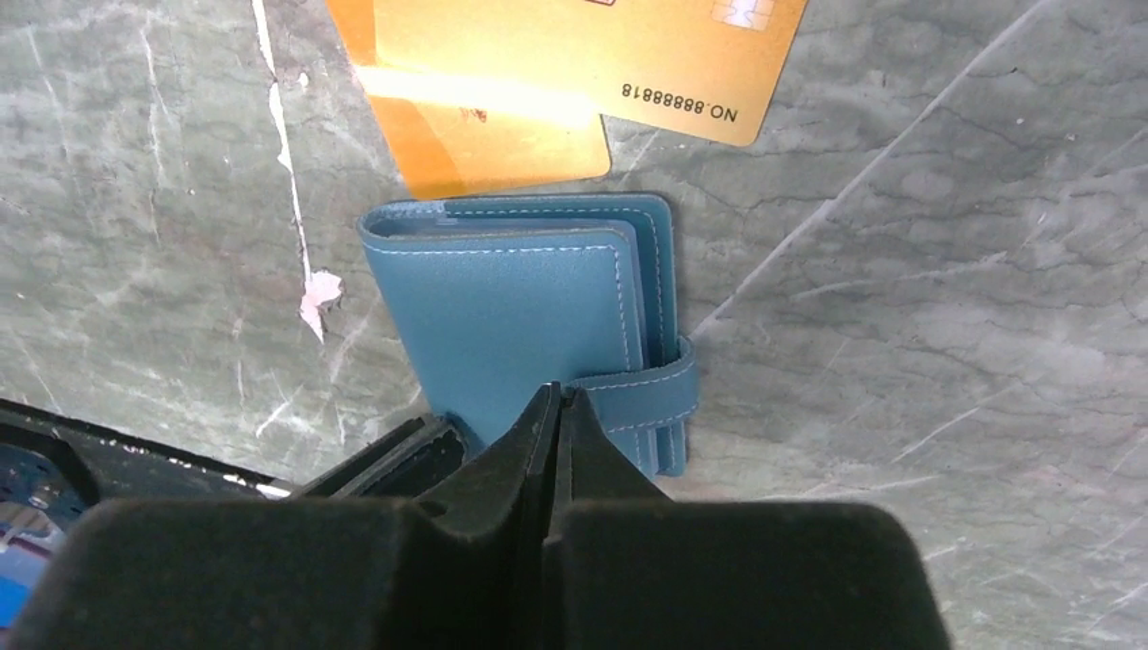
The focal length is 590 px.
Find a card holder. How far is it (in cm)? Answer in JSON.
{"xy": [524, 280], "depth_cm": 14.2}
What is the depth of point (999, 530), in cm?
19.1
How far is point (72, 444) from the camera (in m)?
0.289
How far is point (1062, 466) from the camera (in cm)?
16.8
